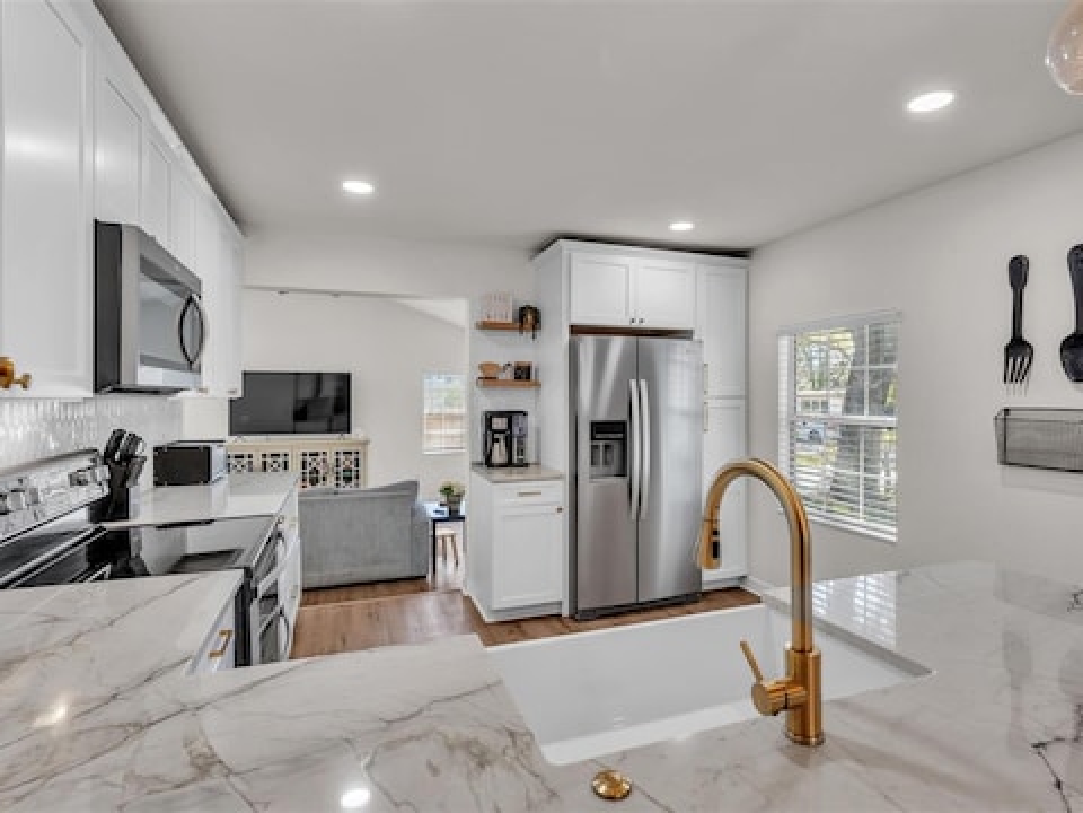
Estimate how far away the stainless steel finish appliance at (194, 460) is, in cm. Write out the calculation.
Endpoints: (152, 464), (227, 461)
True size ≈ 35.7 cm
Size in the image = sqrt((227 - 152)^2 + (464 - 461)^2) = 75 px
Focal length ≈ 590 px
Depth = focal length * true size / size in the image = 590 * 35.7 / 75 = 280.8 cm
